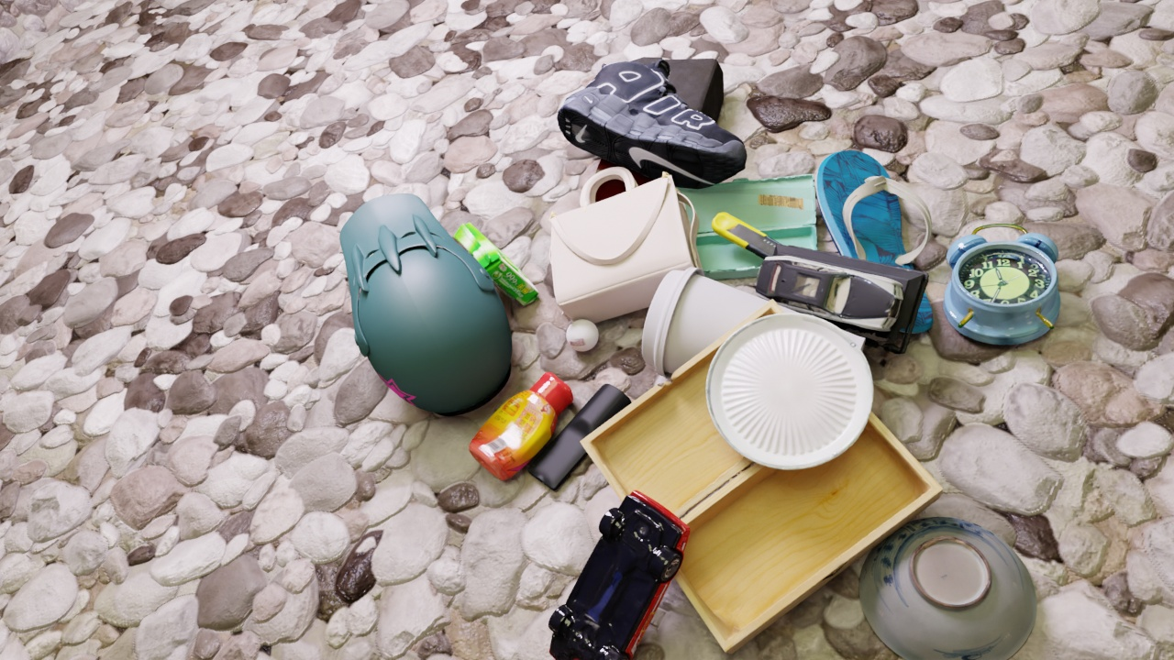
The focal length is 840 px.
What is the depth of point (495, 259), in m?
1.097
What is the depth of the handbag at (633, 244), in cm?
106.9
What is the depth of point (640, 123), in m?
1.052
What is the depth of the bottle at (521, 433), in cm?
98.4
